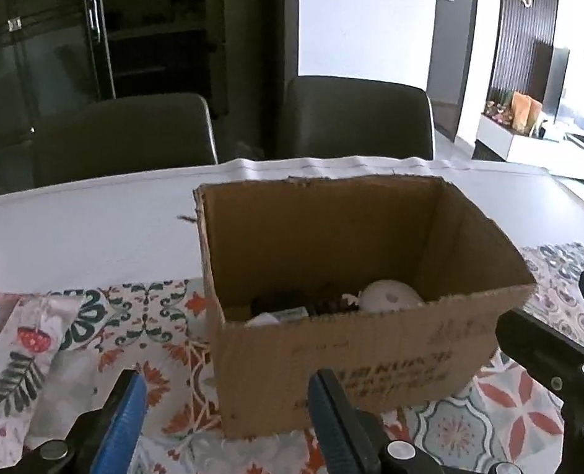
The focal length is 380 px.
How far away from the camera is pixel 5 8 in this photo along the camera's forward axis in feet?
3.20

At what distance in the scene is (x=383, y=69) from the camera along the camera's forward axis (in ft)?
4.80

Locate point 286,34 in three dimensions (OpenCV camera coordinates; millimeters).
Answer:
(7, -758, 1287)

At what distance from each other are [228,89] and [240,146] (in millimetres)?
288

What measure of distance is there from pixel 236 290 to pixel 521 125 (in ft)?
8.92

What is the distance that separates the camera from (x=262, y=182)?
30.5cm

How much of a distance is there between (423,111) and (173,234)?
0.70m

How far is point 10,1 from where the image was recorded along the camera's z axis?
38.04 inches

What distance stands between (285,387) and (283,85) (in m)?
1.39

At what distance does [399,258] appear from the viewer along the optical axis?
15.29 inches

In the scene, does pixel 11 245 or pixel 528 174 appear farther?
pixel 528 174

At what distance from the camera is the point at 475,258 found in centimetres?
30.9

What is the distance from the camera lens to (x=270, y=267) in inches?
14.07

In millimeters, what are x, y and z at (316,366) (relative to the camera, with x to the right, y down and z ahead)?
(17, 78, 222)

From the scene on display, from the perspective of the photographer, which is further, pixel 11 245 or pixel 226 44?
pixel 226 44

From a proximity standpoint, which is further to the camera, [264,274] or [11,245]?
[11,245]

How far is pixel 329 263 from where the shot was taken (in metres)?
0.37

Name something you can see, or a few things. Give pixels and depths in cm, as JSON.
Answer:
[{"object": "floral fabric pouch", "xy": [7, 356], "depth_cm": 24.6}, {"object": "open cardboard box", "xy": [355, 356], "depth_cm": 22.3}]
